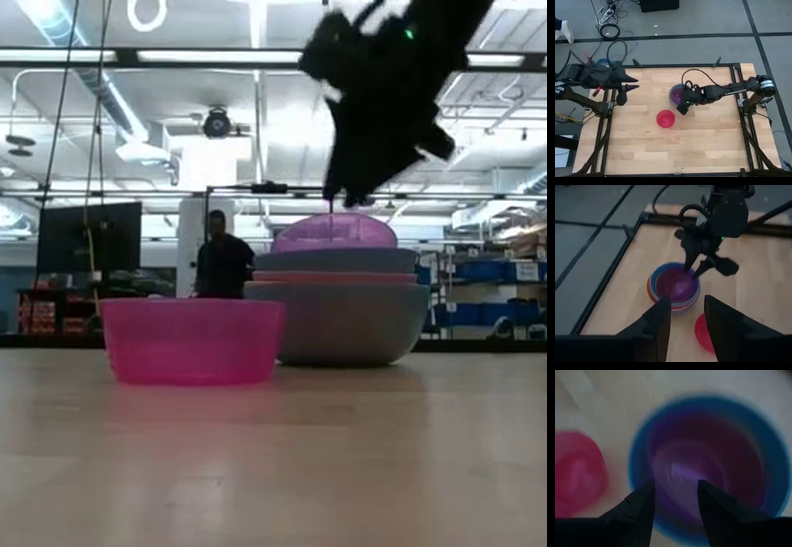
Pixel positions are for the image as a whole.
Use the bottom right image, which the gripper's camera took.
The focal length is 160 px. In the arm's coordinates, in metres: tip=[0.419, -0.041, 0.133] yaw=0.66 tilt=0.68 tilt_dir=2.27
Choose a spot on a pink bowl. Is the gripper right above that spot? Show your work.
Pink bowl: at (561, 474)
Spot straight below the gripper: (668, 499)
Error right in the image ≈ -0.163 m
Error up in the image ≈ 0.036 m
Image right, in the arm's axes = (cos(yaw), sin(yaw)) = (cos(0.66), sin(0.66)) = (0.790, 0.613)
Image up, in the arm's axes = (-sin(yaw), cos(yaw)) = (-0.613, 0.790)
Move = error right * image right + error up * image up = -0.163 * (0.790, 0.613) + 0.036 * (-0.613, 0.790) = (-0.151, -0.071) m
Target = tip + move = (0.419, -0.041) + (-0.151, -0.071) = (0.268, -0.112) m
Length of the move = sqrt((-0.151)^2 + (-0.071)^2) = 0.167 m
Lined up (within 0.02 m)? 0.167 >= 0.02, so no
